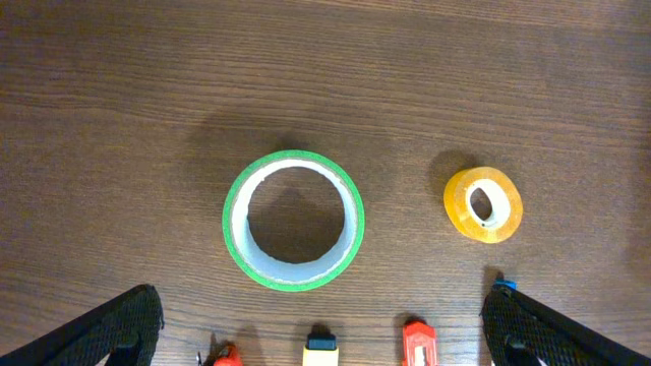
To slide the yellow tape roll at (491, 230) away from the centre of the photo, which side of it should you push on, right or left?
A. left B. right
A.
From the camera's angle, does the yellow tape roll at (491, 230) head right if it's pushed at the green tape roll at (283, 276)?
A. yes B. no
B.
